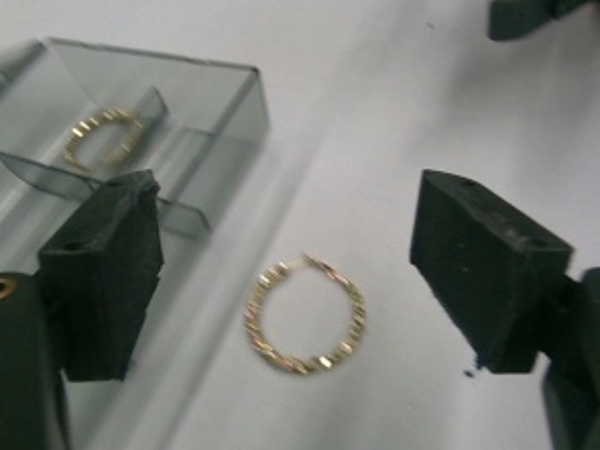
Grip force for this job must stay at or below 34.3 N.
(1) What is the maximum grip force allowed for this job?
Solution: 34.3 N
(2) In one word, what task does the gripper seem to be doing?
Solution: Grasping
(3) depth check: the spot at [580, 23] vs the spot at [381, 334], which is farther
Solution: the spot at [580, 23]
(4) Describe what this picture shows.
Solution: Two dark gripper jaws are spread on either side of a gold twisted hoop on a white surface, with a similar hoop in a clear plastic container nearby.
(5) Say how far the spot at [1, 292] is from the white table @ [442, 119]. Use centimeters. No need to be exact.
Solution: 20 cm
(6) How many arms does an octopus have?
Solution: Eight arms
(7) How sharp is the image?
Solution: The image is somewhat blurry and grainy, especially near the edges.
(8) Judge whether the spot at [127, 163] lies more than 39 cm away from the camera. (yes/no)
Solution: no
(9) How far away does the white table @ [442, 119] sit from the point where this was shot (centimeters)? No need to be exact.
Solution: 22 cm
